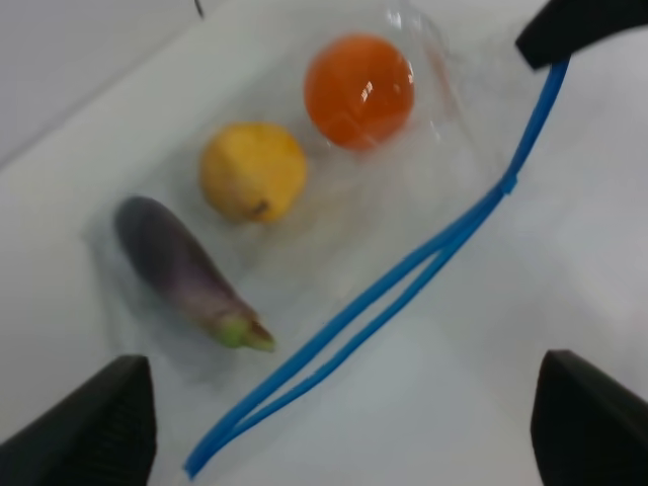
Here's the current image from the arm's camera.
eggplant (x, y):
x=187, y=268
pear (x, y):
x=253, y=170
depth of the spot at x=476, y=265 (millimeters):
409
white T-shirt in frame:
False.
